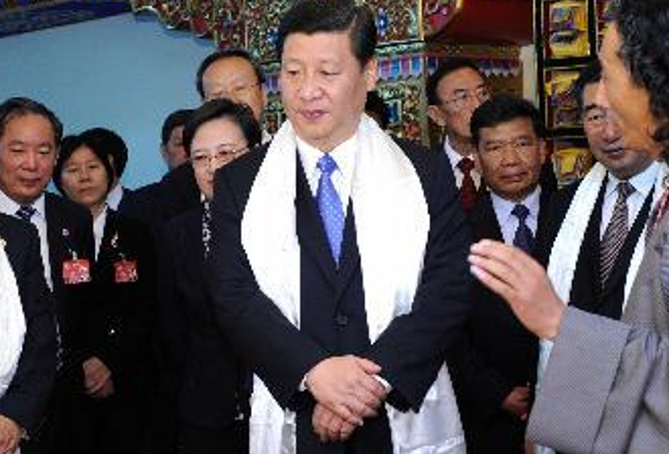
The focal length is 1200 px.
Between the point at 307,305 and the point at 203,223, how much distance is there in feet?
2.92

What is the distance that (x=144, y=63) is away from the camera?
8385mm

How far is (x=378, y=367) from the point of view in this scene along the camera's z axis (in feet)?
7.18

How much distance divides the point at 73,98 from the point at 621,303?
273 inches

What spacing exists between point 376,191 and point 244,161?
298 millimetres

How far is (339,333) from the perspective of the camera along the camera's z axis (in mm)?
2283

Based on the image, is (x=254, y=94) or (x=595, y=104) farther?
(x=254, y=94)

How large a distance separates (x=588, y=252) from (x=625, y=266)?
19 cm

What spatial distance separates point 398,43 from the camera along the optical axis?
6011 millimetres

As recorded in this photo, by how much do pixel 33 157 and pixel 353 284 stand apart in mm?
1495

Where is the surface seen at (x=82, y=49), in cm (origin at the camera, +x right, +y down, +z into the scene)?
(-189, -133, 891)

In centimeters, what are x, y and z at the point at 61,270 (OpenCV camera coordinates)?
(-82, 13, 358)

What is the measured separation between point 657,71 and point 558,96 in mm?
2830

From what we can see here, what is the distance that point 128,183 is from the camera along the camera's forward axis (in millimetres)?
8650

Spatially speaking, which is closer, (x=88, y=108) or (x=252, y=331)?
(x=252, y=331)

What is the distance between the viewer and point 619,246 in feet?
8.76

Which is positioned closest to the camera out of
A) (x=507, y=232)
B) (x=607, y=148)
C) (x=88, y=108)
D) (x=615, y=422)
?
(x=615, y=422)

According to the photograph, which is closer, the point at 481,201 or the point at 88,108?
the point at 481,201

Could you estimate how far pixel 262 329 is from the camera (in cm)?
225

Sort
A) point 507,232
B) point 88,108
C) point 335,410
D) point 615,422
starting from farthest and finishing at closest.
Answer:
1. point 88,108
2. point 507,232
3. point 335,410
4. point 615,422

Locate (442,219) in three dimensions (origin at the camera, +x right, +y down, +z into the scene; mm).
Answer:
(216, -14, 2423)

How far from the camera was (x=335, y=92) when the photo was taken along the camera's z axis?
2346 millimetres

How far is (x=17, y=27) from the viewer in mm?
9153
